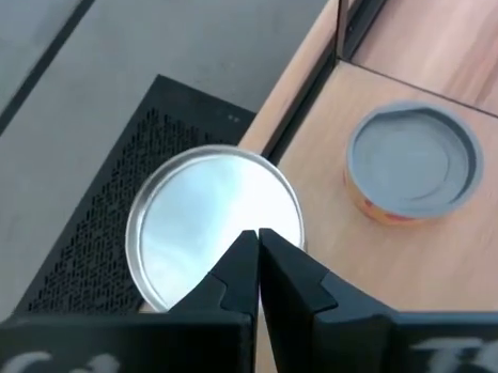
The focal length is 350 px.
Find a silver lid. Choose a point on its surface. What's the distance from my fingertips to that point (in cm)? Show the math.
Where the fingertips would meet: pixel (255, 244), depth: about 11.0 cm
Silver lid: pixel (416, 158), depth: about 18.1 cm
Ahead = object depth - fingertip depth = 18.1 - 11.0 = 7.1 cm
Right of the fingertips: about 9.1 cm
Down from the fingertips: about -3.2 cm
Distance = sqrt(ahead^2 + right^2 + down^2) = sqrt(7.1^2 + 9.1^2 + (-3.2)^2) = 12.0 cm
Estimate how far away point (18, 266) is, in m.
1.22
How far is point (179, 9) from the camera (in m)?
1.34
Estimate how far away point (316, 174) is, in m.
0.22
